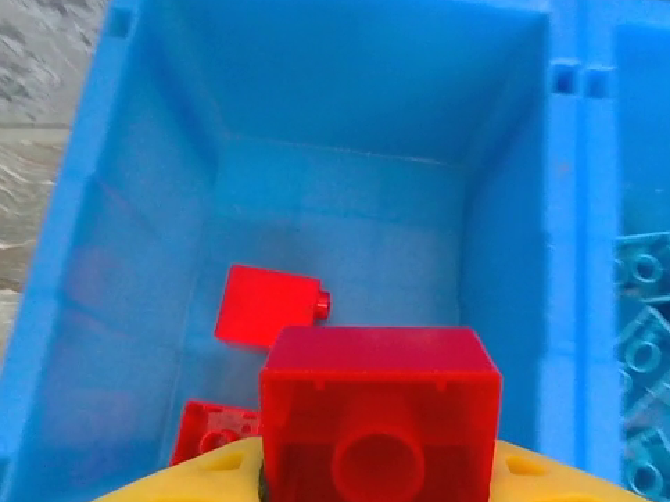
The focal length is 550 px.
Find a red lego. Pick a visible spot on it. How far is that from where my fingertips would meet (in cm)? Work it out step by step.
Where the fingertips would meet: at (372, 473), depth ≈ 9.3 cm
Red lego: at (378, 416), depth ≈ 7.4 cm
Forward = object depth - fingertip depth = 7.4 - 9.3 = -1.9 cm
Right of the fingertips ≈ 0.0 cm
Down from the fingertips ≈ -1.5 cm
Straight-line distance = √(forward² + right² + down²) = √((-1.9)² + 0.0² + (-1.5)²) = 2.4 cm
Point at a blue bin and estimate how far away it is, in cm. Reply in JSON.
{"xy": [433, 142], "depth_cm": 25.8}
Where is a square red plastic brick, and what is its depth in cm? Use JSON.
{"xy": [211, 426], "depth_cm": 21.8}
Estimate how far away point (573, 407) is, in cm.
14.3
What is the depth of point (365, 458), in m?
0.076
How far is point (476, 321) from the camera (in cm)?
22.3
